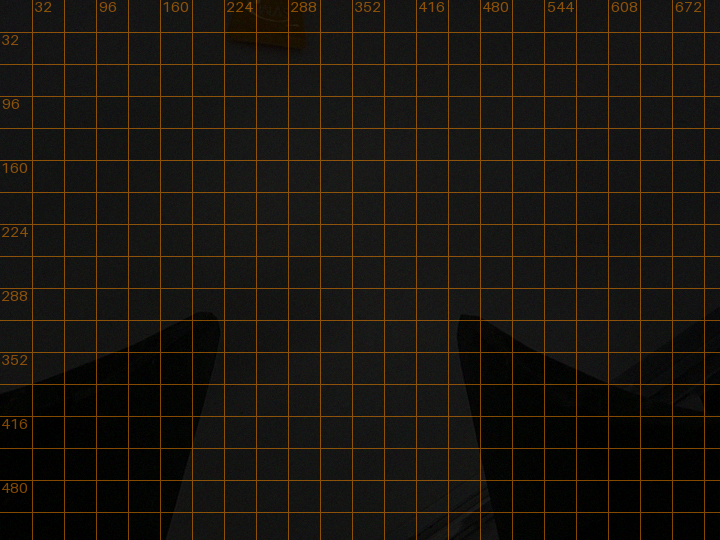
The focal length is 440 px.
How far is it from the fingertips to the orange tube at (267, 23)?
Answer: Approximately 0.203 metres
